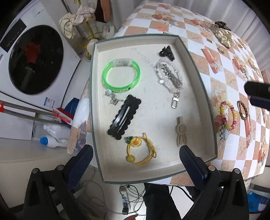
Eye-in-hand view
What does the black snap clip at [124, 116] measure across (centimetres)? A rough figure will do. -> Something like 3 centimetres.
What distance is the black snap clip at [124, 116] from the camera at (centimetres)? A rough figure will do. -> It's roughly 18 centimetres from the lens.
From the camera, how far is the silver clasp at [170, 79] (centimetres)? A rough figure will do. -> Its depth is about 20 centimetres.
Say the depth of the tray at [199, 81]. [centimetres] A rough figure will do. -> 17 centimetres from the camera.
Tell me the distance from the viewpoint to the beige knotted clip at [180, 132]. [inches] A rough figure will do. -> About 7 inches from the camera.
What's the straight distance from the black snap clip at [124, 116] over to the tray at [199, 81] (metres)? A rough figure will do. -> Somewhere around 0.16 metres.
